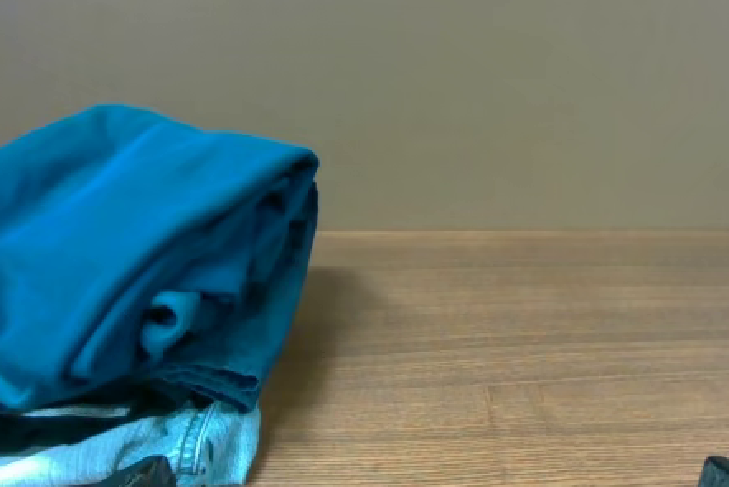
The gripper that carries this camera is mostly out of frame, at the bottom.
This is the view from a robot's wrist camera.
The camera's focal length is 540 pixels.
[request] Must the jaws be moved left so they line up with the blue fabric near (x=104, y=235)?
[reply] yes
[request] What advance is still needed to bring the fingertips level with the blue fabric near (x=104, y=235)? In metres, please.
[reply] 0.21m
